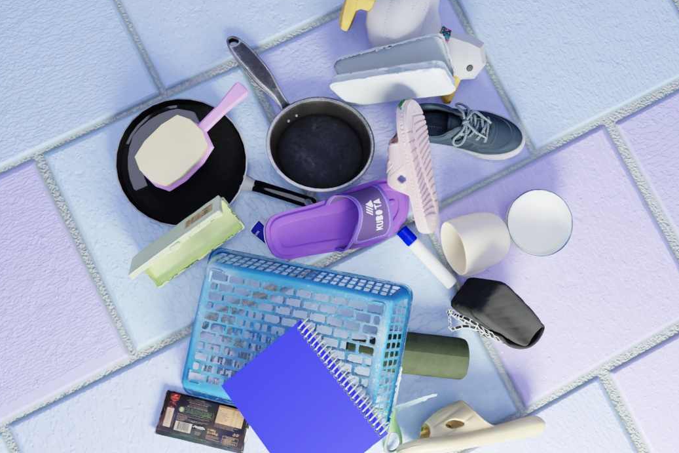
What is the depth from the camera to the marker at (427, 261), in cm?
107.2
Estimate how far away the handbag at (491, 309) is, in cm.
100.7
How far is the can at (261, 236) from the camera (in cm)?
105.2
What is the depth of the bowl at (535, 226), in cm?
107.3
